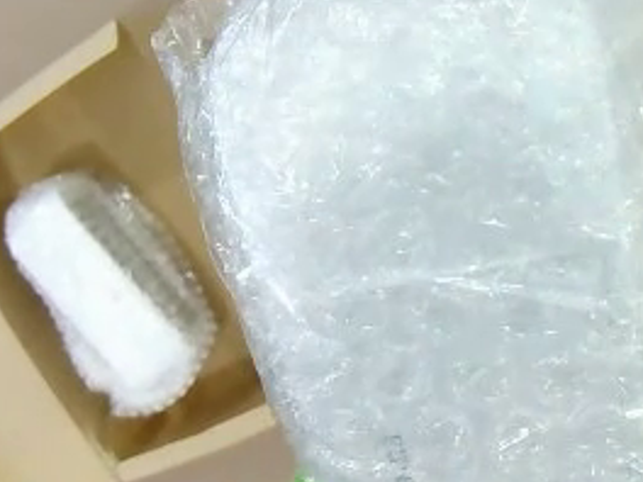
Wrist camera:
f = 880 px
Between pixel (330, 74) and pixel (42, 415), the object deeper in the scene is pixel (42, 415).
Pixel (544, 161) sits 4 in from the camera.
Straight-line distance, pixel (544, 161) to pixel (42, 415): 21 in.
